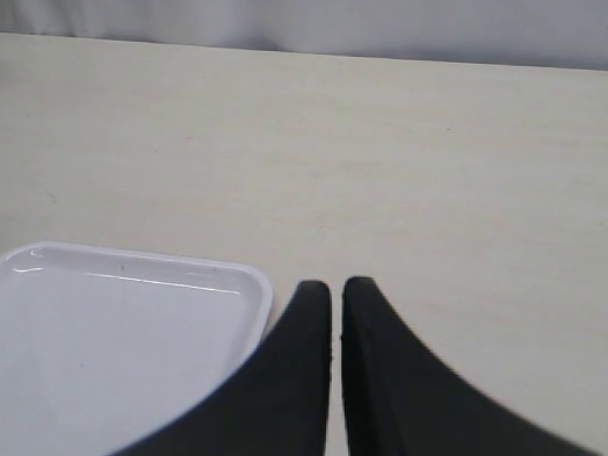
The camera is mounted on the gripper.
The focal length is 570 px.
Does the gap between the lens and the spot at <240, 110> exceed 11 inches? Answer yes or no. Yes.
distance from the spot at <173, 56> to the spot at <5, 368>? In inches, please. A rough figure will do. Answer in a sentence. Taking depth into account, the spot at <173, 56> and the spot at <5, 368> are 19 inches apart.
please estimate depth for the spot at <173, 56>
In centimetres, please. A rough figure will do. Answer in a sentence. The z-distance from the camera to the spot at <173, 56> is 72 centimetres.
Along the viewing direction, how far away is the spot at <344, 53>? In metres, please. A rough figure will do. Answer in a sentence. The spot at <344, 53> sits 0.72 metres from the camera.
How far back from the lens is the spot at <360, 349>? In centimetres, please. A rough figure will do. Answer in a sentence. The camera is separated from the spot at <360, 349> by 9 centimetres.
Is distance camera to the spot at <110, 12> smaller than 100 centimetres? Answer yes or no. Yes.
